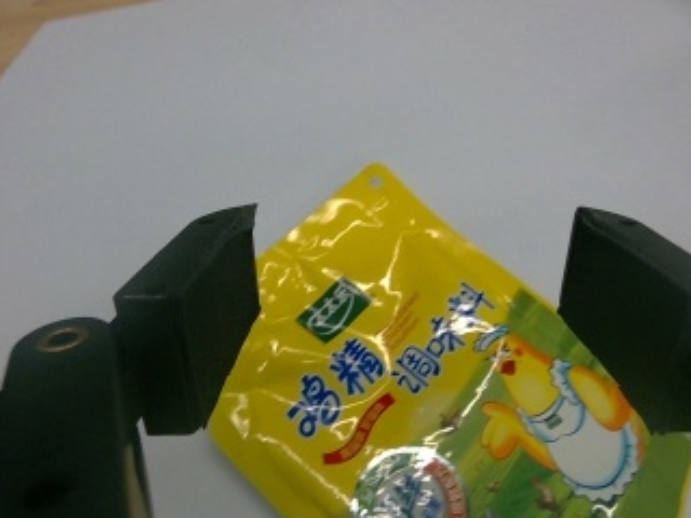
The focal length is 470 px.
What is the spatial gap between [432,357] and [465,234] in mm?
79

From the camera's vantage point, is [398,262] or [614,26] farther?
[614,26]

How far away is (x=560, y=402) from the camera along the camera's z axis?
0.19 metres

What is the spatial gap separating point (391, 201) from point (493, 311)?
0.08 metres

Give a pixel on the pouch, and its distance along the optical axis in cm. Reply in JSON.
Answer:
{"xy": [432, 367], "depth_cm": 20.2}

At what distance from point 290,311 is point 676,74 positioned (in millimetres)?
337

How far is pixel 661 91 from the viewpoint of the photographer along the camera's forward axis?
32.0cm

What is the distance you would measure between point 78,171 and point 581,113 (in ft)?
1.02

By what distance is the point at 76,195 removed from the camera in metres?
0.26

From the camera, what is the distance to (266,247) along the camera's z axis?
24.5 centimetres

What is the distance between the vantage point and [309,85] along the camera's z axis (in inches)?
12.07

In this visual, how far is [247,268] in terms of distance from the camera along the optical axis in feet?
0.33

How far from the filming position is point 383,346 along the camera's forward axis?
21.1 centimetres

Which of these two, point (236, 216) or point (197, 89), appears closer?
point (236, 216)

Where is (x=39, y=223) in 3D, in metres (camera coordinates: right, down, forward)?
(-0.154, -0.018, 0.248)

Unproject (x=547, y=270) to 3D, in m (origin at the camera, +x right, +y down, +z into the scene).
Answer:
(0.108, 0.006, 0.243)

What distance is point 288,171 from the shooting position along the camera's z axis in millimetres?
270

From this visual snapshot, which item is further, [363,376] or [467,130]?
[467,130]
